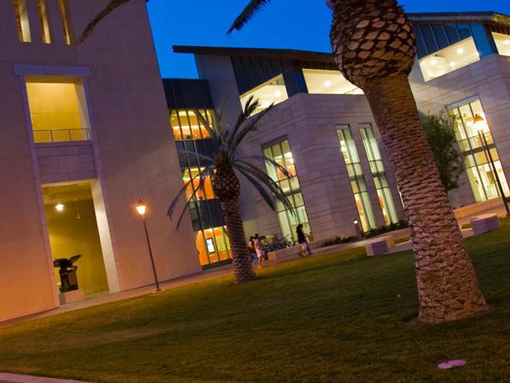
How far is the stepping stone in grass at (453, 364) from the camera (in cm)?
540.6
